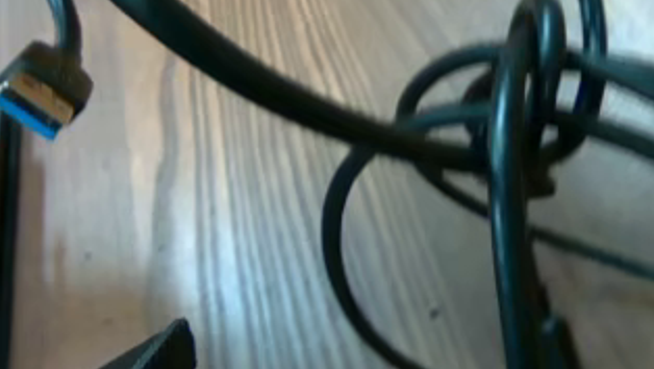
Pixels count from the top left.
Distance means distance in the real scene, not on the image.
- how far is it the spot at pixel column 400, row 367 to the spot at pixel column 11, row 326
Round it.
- Estimated: 0.24 m.
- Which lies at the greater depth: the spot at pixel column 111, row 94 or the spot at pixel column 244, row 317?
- It would be the spot at pixel column 111, row 94.
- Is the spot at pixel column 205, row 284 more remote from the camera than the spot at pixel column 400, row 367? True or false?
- true
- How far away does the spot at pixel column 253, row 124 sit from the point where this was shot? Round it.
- Around 0.39 m.
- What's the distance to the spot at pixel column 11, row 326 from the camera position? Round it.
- It's roughly 0.41 m from the lens.
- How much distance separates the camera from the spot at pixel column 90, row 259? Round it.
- Maybe 0.40 m.
